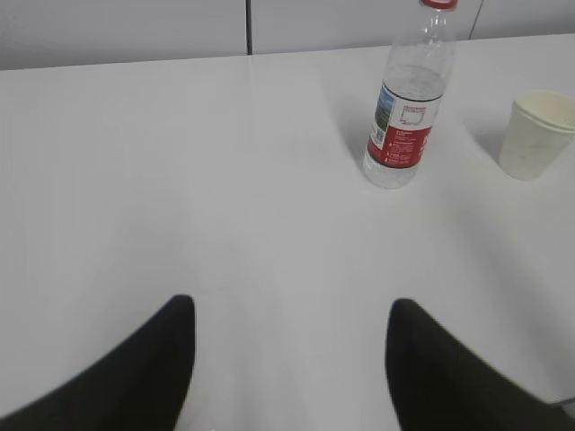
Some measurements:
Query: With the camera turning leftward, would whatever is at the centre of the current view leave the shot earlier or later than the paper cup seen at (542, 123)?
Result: Later
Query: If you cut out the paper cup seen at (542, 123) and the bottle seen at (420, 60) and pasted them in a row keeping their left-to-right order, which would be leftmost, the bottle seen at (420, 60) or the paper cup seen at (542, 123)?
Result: The bottle
